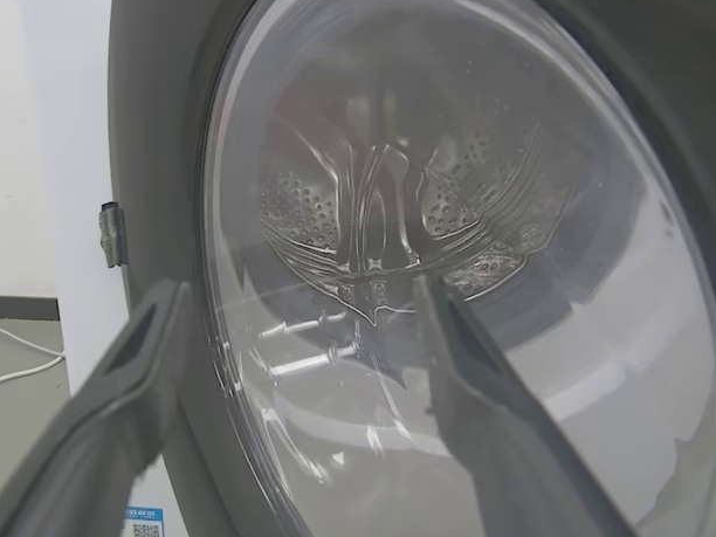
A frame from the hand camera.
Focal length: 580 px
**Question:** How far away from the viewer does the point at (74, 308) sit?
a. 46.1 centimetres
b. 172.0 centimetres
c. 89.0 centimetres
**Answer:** a

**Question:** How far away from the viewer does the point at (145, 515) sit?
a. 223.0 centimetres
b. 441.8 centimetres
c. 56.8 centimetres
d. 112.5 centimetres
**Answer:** c

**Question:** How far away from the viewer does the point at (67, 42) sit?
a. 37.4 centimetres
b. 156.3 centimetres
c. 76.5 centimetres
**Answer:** a

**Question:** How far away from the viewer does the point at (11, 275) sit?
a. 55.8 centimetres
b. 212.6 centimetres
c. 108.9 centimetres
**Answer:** c

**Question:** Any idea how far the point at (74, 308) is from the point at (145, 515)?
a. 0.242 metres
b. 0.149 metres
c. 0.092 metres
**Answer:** a

